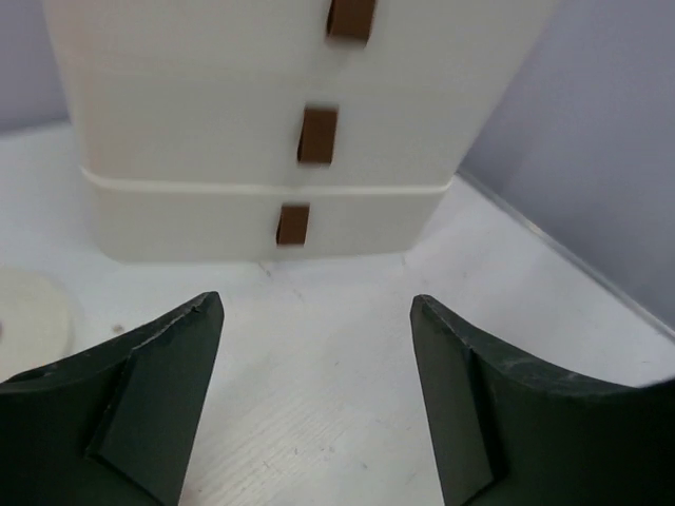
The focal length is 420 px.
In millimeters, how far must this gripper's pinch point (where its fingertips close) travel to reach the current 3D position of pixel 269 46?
134

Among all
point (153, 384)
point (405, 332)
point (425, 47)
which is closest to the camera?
point (153, 384)

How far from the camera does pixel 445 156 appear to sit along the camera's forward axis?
298 millimetres

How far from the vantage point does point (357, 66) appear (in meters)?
0.224

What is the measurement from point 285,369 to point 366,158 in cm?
15.2

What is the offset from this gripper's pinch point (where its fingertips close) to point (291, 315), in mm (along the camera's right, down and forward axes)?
(-23, 27, 158)

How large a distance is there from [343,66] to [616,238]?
15.67 inches

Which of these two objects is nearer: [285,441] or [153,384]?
[153,384]

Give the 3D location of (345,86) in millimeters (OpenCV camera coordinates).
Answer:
(9, -96, 232)

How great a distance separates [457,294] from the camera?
1.194 feet

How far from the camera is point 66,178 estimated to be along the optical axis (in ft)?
1.084

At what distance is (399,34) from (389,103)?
4.1 centimetres

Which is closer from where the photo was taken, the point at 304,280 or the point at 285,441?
the point at 285,441

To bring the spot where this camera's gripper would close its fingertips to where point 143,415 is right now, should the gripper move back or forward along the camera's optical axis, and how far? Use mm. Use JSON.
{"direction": "back", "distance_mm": 58}

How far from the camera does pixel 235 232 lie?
0.300 meters

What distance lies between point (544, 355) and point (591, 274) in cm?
15.0

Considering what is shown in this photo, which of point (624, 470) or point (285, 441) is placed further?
point (285, 441)

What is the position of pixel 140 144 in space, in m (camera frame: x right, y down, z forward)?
(-0.105, -0.062, 0.229)

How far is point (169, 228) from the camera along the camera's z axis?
28.2 cm

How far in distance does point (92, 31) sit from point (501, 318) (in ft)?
1.139

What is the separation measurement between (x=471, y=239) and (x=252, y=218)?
234 mm

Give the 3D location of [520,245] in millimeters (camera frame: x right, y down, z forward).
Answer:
(200, -12, 432)

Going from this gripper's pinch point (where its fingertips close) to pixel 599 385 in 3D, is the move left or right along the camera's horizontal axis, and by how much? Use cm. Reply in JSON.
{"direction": "right", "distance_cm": 5.0}

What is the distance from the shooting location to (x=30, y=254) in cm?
28.1

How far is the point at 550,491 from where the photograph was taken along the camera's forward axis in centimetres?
6.1

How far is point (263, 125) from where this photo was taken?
0.780 ft

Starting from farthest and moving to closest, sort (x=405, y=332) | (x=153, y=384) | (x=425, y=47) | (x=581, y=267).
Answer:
(x=581, y=267) → (x=405, y=332) → (x=425, y=47) → (x=153, y=384)
